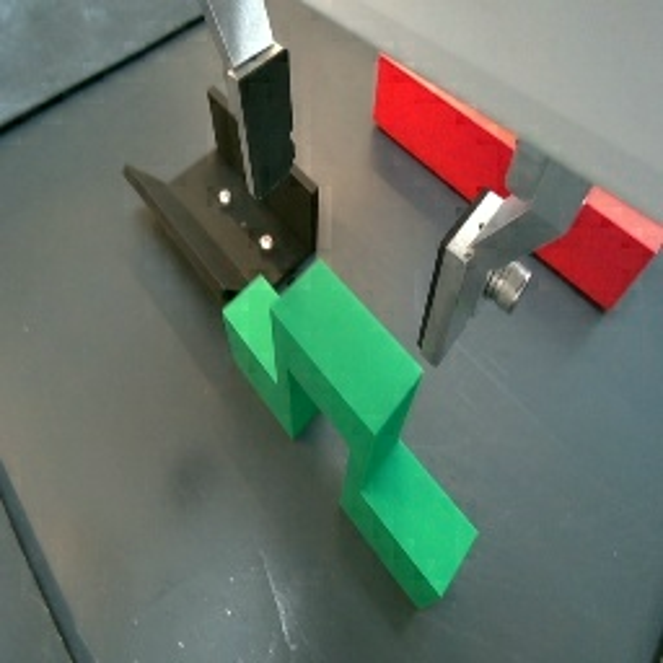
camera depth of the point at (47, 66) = 37.6 cm.
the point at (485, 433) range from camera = 25.9 cm.
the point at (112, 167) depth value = 35.0 cm.
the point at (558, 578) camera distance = 22.5 cm.
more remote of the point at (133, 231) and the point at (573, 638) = The point at (133, 231).
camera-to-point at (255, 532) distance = 23.1 cm.
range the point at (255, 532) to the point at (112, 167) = 27.0 cm.
